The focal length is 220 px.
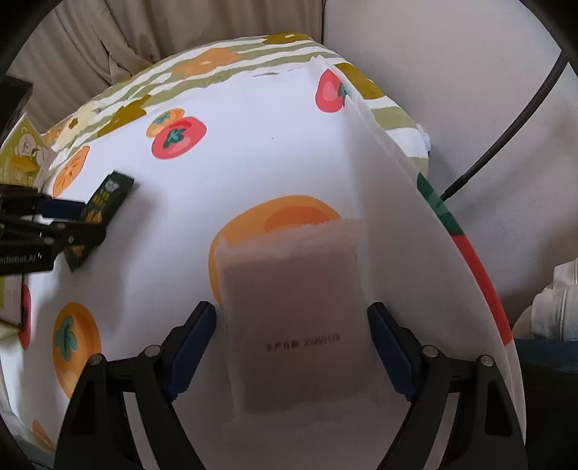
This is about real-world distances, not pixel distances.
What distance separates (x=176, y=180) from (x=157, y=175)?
0.024 meters

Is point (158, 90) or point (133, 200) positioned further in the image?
point (158, 90)

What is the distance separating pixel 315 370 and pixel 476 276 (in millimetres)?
85

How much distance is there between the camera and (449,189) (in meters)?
0.364

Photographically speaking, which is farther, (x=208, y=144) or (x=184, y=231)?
(x=208, y=144)

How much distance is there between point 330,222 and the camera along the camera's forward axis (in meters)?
0.131

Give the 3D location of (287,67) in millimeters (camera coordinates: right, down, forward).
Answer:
(-7, -560, 527)

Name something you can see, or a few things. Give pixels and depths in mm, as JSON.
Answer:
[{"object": "pale snack pouch", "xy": [294, 310], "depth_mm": 106}]

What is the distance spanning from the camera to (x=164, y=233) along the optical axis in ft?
0.435

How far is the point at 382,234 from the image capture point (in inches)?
4.39

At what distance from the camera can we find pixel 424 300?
0.083 metres

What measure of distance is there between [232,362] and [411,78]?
82.1 cm

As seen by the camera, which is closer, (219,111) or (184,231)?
(184,231)

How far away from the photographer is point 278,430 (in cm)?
8.9

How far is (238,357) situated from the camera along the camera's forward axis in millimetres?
105

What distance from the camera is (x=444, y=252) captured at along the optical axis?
0.072 m

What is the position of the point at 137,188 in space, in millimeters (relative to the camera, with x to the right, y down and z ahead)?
(-126, -48, 148)

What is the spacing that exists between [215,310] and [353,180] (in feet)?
0.386
